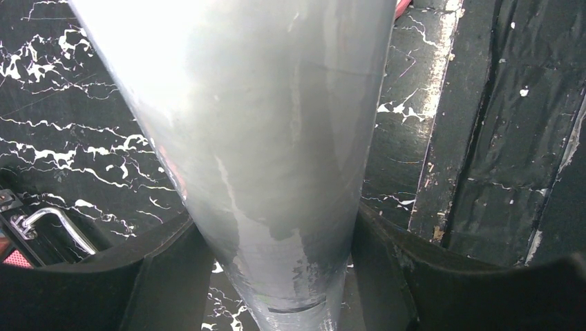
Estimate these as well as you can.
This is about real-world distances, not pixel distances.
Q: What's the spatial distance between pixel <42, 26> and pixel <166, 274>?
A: 38.6 cm
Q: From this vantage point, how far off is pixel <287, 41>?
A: 4.9 cm
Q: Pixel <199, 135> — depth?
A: 6.0 cm
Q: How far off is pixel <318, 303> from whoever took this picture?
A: 13.3 cm
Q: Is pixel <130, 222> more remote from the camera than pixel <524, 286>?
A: Yes
